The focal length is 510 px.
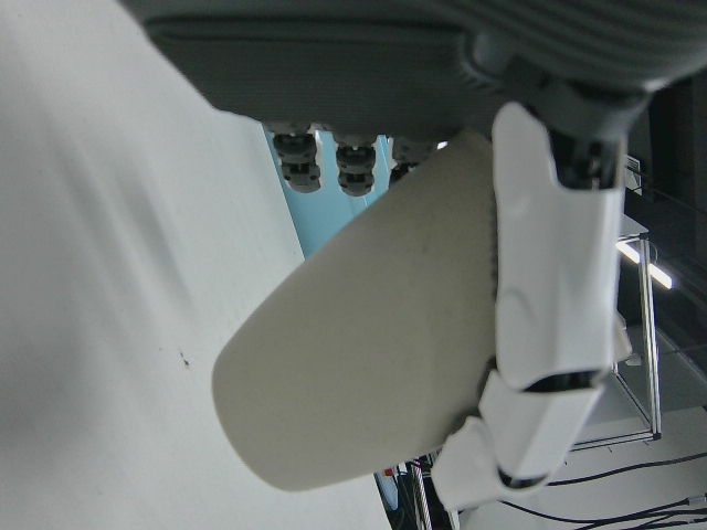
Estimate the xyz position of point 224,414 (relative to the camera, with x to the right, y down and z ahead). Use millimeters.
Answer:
(-34, 40, 134)

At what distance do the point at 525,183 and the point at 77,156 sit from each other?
0.23m

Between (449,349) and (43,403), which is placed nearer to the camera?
(449,349)

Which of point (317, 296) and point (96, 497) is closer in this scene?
point (317, 296)

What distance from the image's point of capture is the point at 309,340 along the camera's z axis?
0.12 metres

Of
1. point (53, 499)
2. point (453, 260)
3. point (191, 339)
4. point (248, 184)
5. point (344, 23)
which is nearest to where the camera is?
point (344, 23)

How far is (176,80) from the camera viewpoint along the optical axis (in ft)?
1.19

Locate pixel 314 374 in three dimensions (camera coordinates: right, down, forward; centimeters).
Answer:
(-1.0, 2.6, 12.0)

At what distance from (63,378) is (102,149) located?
0.12 m

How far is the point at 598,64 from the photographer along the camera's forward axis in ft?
0.20

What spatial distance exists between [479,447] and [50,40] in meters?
0.26

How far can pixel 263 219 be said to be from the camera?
48.9 cm

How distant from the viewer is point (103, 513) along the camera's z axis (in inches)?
8.06

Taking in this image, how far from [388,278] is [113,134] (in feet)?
0.74

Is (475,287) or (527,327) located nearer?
(527,327)

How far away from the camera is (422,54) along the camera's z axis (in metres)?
0.07

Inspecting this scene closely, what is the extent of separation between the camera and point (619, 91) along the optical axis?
65 millimetres

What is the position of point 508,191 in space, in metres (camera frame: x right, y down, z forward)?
(0.024, -0.011, 0.079)

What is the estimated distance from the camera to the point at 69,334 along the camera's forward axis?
207 millimetres

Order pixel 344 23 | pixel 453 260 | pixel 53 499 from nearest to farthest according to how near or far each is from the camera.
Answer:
pixel 344 23, pixel 453 260, pixel 53 499

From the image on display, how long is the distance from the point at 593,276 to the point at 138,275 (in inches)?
9.46

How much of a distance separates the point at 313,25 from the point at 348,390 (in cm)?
7.7

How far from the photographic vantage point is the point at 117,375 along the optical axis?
23.0 centimetres
